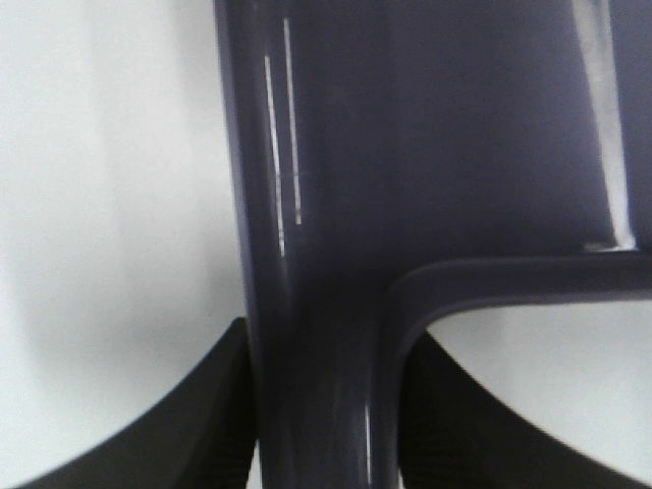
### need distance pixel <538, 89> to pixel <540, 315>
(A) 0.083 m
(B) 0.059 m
B

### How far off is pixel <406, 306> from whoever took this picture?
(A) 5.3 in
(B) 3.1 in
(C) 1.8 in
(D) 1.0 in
A

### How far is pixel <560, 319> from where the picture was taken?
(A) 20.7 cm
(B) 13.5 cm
B

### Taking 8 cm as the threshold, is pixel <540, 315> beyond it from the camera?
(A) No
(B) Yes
B

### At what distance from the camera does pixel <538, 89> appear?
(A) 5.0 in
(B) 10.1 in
A

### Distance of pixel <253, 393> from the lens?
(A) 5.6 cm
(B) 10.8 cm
B

